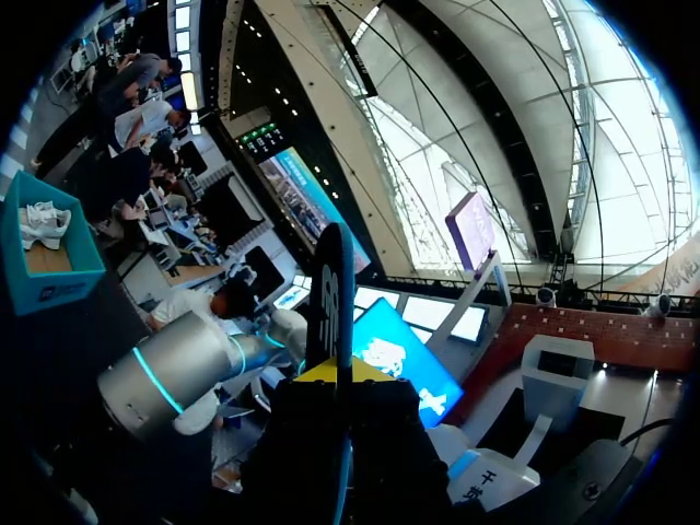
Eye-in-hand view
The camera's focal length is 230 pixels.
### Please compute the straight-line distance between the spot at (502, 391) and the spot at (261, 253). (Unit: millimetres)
5913

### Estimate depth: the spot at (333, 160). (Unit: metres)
5.475

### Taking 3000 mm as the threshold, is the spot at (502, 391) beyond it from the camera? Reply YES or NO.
NO.

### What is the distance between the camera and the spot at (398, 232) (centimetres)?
590.0

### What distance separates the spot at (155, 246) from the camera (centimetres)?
177.7

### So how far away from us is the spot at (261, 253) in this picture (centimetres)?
588.8

